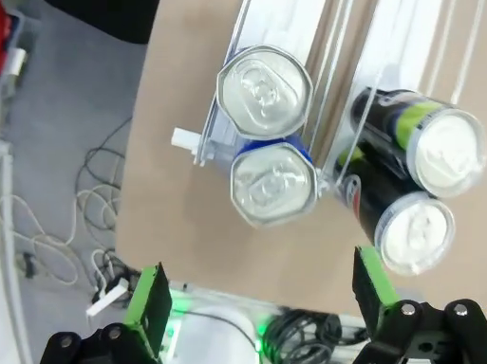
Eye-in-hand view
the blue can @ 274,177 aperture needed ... 4.9 centimeters
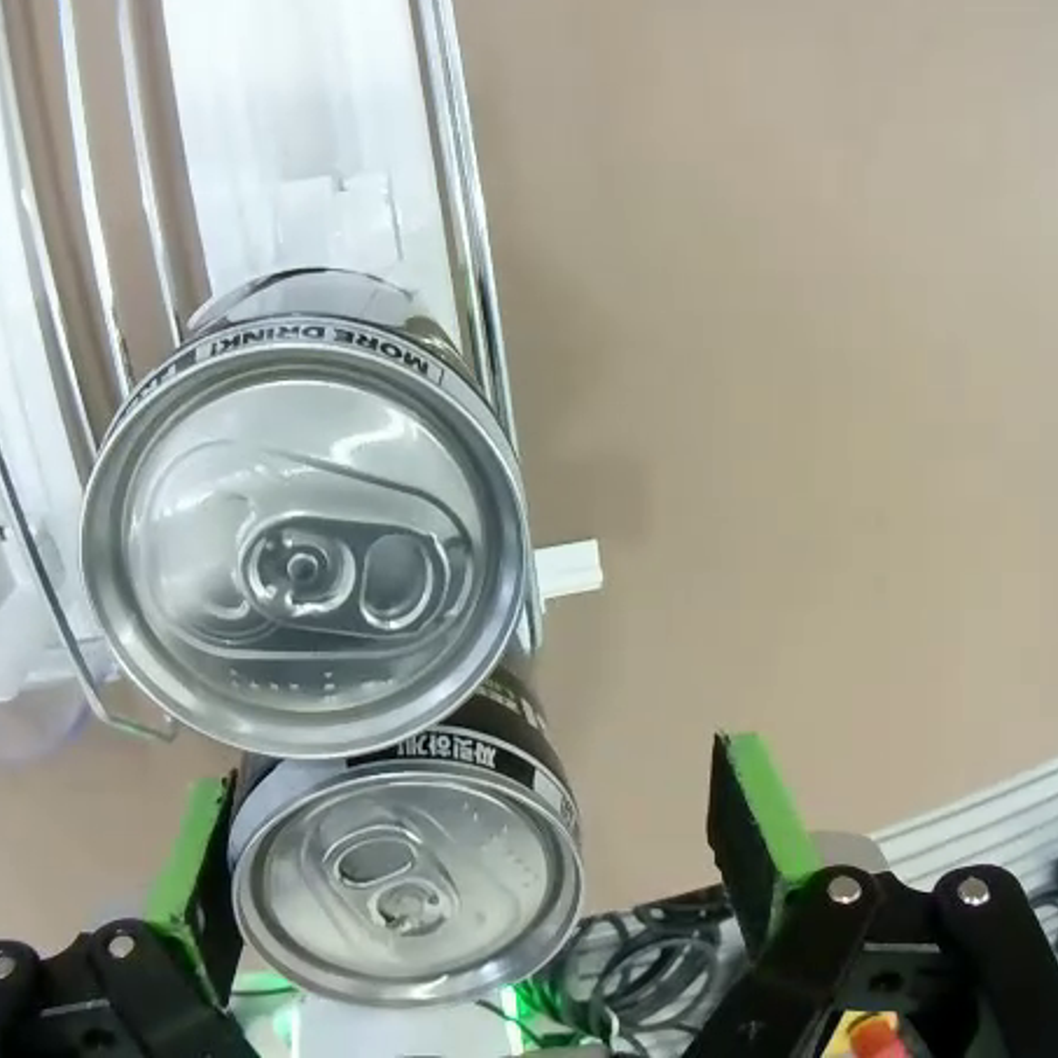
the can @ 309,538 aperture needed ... 5.6 centimeters
